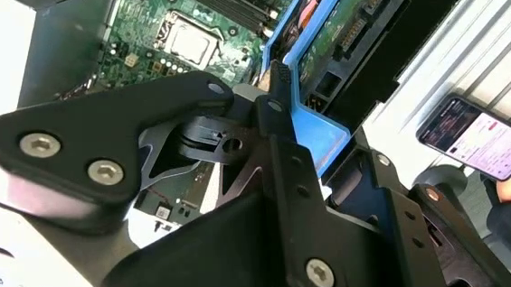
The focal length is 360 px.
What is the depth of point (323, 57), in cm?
13.5
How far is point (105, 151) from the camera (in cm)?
7.1
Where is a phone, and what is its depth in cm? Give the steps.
Position in the image: (460, 129)
Edges: (465, 165), (493, 115)
Size in pixels = √((493 − 465)² + (165 − 115)²) = 57 px
Real size ≈ 8.0 cm
Distance = focal length × real size / size in pixels = 360 × 8.0 / 57 = 50.5 cm
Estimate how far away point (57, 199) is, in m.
0.061
